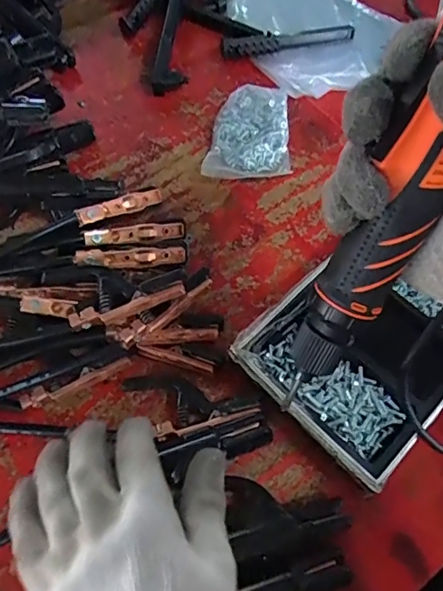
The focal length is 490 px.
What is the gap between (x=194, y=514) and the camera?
0.298m

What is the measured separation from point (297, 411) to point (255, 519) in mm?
85

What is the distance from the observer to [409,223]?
0.826 ft

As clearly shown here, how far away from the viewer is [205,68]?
599mm

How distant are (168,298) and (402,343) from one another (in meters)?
0.228

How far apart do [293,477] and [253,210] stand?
0.266 m

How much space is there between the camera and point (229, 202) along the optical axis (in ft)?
1.716

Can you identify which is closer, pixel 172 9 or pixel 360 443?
pixel 360 443

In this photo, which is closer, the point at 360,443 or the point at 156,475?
the point at 156,475

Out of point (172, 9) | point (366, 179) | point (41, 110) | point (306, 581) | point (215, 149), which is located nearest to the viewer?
point (366, 179)

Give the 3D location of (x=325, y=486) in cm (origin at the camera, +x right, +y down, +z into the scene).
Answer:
(8.4, 15.5, 40.2)

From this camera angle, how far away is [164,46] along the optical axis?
59.2cm

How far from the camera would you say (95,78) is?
0.599m

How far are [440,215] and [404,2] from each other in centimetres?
54.5

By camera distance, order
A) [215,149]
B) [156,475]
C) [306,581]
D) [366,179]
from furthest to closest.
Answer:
[215,149]
[306,581]
[156,475]
[366,179]

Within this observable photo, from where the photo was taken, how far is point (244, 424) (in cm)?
39.5

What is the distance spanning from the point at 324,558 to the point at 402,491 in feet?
0.288

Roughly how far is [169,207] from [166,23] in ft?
0.835

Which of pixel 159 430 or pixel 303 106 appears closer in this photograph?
pixel 159 430

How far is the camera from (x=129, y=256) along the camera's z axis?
17.19 inches

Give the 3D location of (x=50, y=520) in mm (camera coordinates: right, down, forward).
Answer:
(-100, 132, 294)

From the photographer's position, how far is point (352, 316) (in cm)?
27.6

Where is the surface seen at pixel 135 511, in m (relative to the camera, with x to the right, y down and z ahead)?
(-0.048, 0.119, 0.276)
